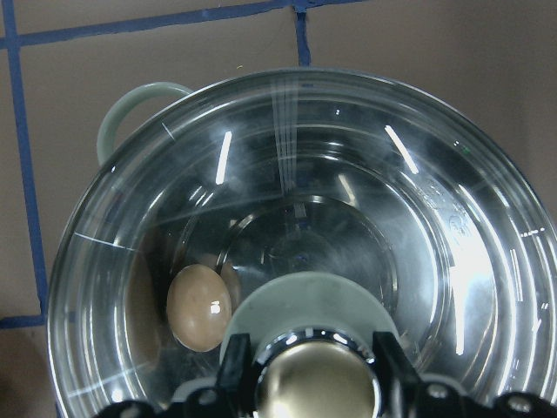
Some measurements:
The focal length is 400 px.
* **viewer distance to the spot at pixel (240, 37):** 32.9 cm
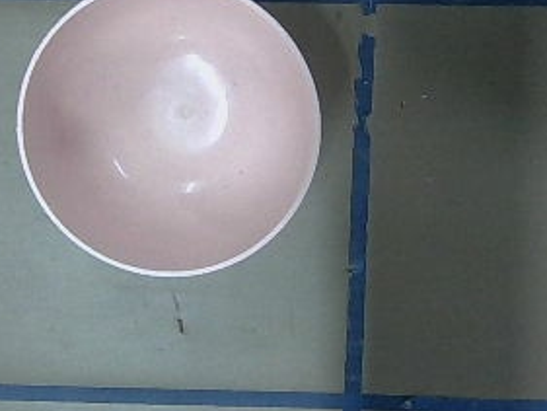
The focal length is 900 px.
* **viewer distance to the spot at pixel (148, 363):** 53.8 cm
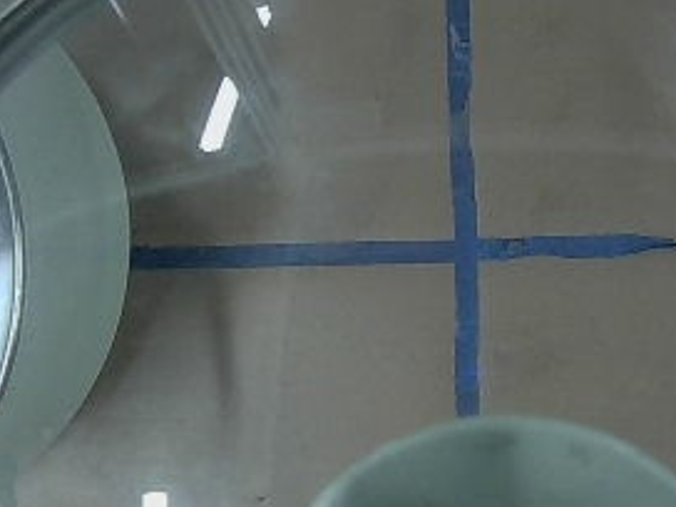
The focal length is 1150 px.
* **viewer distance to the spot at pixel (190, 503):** 51.8 cm
